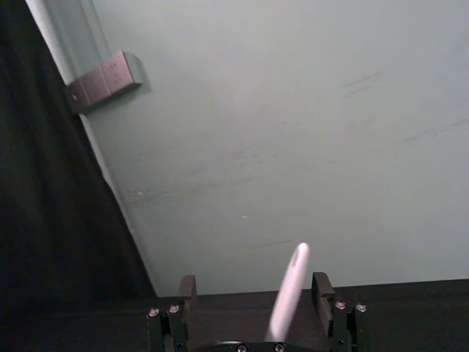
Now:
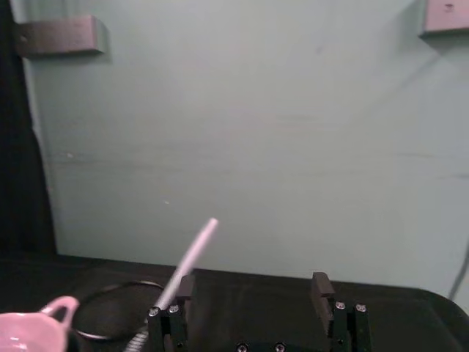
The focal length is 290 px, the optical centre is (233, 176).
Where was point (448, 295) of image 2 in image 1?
out of view
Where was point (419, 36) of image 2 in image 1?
out of view
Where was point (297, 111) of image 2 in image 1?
[366, 70]
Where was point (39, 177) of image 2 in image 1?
[119, 220]
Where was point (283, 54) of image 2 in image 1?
[330, 11]
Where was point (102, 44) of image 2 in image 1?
[139, 75]
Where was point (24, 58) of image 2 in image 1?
[80, 114]
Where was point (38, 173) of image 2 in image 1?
[117, 217]
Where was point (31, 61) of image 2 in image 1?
[86, 115]
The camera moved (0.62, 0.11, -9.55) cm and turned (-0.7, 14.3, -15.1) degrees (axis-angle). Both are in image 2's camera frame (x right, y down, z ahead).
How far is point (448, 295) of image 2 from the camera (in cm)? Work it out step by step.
Same point in image 1: out of view, so can't triangulate
Depth ~ 77.3 cm
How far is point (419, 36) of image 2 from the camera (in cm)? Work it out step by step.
Same point in image 1: out of view, so can't triangulate
Depth ~ 67.5 cm
